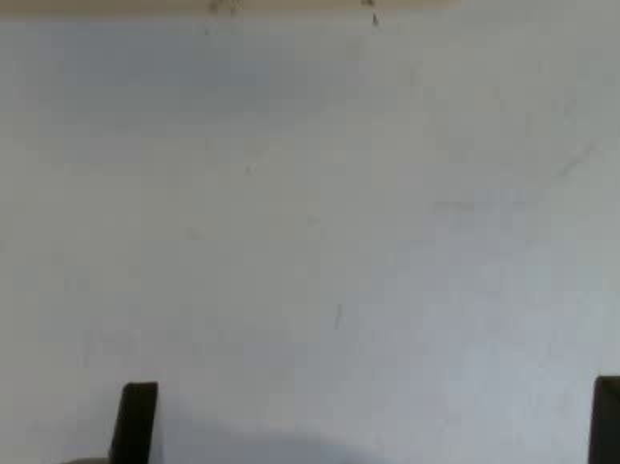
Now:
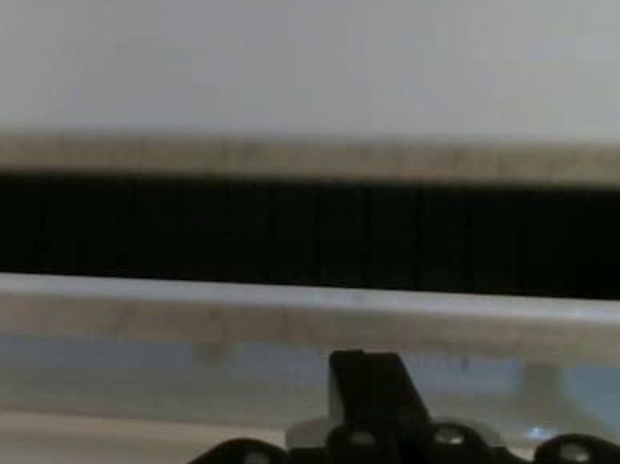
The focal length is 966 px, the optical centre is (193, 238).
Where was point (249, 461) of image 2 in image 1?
on the gripper
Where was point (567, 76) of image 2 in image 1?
out of view
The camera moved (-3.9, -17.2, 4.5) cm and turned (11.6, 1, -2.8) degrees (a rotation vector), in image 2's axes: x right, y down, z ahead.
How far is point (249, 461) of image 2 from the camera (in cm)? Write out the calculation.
In image 1: it moves with the camera, so can't triangulate
Depth by eye ≈ 13.2 cm
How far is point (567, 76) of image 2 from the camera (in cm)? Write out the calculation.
In image 1: out of view, so can't triangulate
Depth by eye ≈ 19.1 cm
